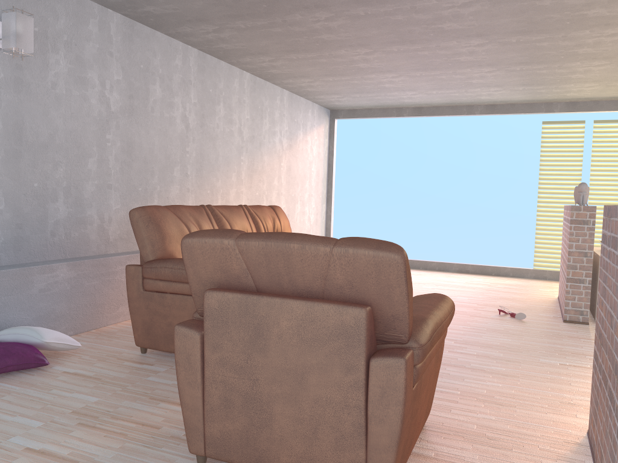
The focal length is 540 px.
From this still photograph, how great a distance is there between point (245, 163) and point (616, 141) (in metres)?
4.94

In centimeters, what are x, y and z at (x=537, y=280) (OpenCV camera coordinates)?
(320, 68, 750)

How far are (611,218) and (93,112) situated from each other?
3.59 metres

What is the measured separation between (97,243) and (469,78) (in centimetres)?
438

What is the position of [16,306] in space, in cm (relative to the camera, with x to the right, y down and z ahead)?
(-186, 48, 340)

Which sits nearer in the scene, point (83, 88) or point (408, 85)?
point (83, 88)

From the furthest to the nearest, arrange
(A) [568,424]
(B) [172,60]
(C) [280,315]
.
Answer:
(B) [172,60], (A) [568,424], (C) [280,315]

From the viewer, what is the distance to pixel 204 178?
553 centimetres

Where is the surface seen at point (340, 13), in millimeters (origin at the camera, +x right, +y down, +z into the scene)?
(244, -1681, 4125)

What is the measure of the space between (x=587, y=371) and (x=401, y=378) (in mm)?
2330

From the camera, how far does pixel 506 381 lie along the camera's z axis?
3.16 meters

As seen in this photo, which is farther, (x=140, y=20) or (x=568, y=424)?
(x=140, y=20)

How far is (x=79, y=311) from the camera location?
388 cm

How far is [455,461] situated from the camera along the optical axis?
216cm

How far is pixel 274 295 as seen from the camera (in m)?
1.85

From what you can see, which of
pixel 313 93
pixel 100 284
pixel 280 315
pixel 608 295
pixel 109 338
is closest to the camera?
pixel 280 315

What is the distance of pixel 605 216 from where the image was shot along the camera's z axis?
2.33 m

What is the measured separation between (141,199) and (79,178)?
2.30ft

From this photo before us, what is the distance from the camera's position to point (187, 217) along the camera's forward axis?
12.1 feet

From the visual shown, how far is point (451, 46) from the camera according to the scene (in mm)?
4886

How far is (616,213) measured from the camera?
2012 mm

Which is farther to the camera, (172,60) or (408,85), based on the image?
(408,85)

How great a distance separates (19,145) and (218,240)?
2.37 meters
